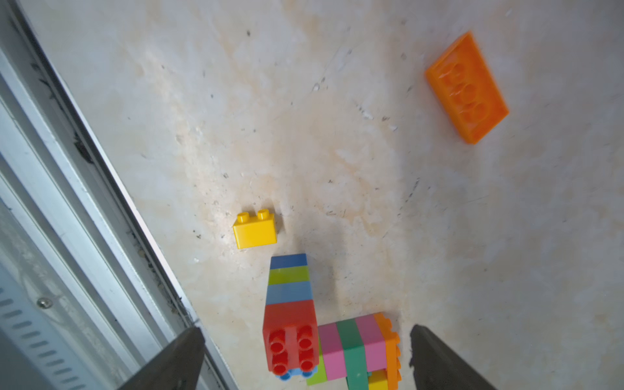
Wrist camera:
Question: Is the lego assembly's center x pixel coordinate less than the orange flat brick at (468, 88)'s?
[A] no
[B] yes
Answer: [B] yes

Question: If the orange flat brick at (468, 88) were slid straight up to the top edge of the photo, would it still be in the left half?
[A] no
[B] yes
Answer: [A] no

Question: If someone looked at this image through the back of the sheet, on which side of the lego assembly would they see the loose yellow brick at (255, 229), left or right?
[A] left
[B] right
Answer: [B] right

